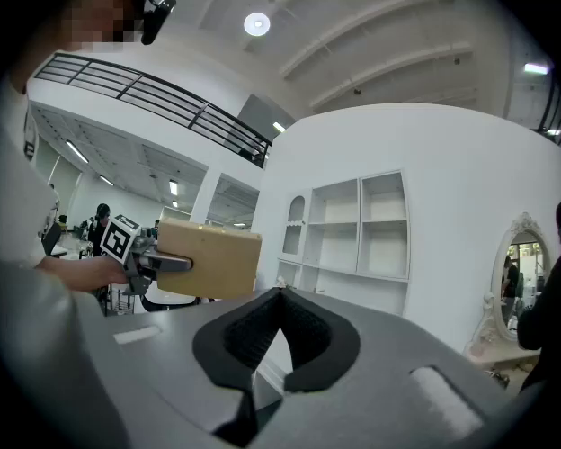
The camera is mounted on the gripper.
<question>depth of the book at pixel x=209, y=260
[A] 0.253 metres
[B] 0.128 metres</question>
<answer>[A]</answer>
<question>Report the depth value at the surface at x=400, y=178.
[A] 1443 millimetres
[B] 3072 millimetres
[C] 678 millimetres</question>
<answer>[C]</answer>
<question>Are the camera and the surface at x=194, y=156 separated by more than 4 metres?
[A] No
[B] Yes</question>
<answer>[A]</answer>
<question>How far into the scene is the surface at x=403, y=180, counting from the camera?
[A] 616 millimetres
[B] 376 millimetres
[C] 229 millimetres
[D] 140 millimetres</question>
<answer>[A]</answer>
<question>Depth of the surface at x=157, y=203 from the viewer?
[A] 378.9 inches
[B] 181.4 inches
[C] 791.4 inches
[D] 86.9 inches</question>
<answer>[B]</answer>
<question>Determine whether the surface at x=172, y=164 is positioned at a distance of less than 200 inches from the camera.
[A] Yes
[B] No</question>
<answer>[A]</answer>
